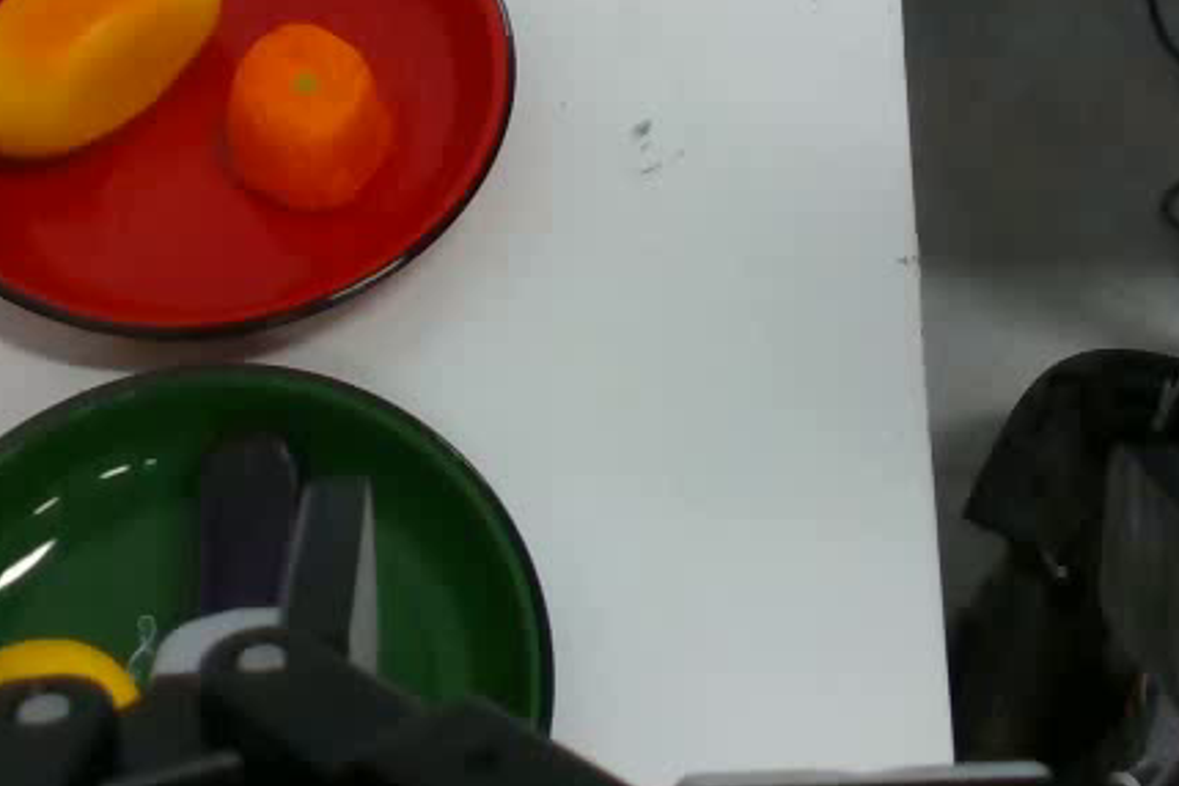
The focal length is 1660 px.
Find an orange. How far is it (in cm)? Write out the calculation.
Pixel: (309, 116)
Opposite edges: (269, 197), (347, 42)
Span in the image = sqrt((347 - 269)^2 + (197 - 42)^2) = 174 px
Real span ≈ 6.5 cm
Depth = focal length * real span / span in the image = 1660 * 6.5 / 174 = 62.0 cm
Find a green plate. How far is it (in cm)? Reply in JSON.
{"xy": [59, 534], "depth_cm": 55.5}
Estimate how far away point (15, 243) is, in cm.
61.4
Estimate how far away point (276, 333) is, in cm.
60.6
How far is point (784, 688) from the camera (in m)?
0.536
